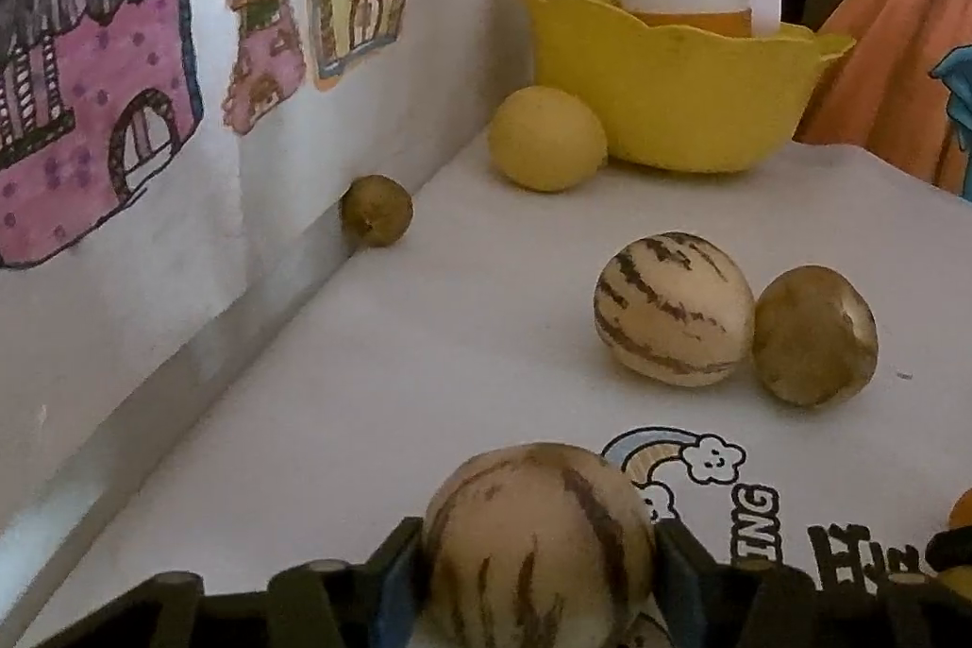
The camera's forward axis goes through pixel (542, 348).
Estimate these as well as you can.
Question: How is the lemon positioned relative to the camera? Give its x, y, z in m, where the axes are x right, y up, z backward.
Answer: (0.003, 0.117, -0.342)

